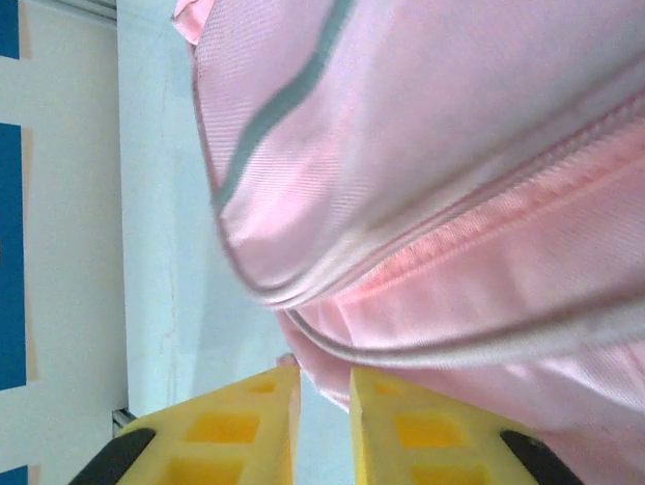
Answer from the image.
Query: Compute the depth of the spot at 53,449 in camera coordinates.
Result: The camera is 662 millimeters from the spot at 53,449.
Query: Of the spot at 193,325 and the spot at 250,389, which is a longer way from the camera?
Result: That's the spot at 193,325.
Query: Answer this for the image: the spot at 252,427 closer to the camera than the spot at 179,333? (Y/N)
Result: Y
Query: Let me know the depth of the spot at 193,434.
Result: I'd estimate 65 millimeters.
